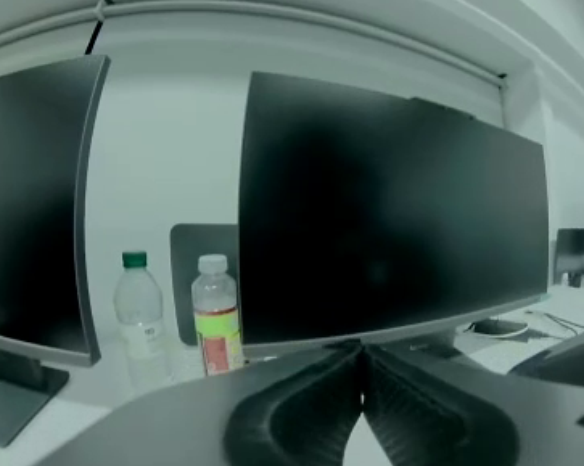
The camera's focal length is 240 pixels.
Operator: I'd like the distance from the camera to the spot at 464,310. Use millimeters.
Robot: 271
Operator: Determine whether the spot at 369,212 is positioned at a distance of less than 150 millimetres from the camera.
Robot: no
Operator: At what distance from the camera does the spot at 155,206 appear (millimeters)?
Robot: 701
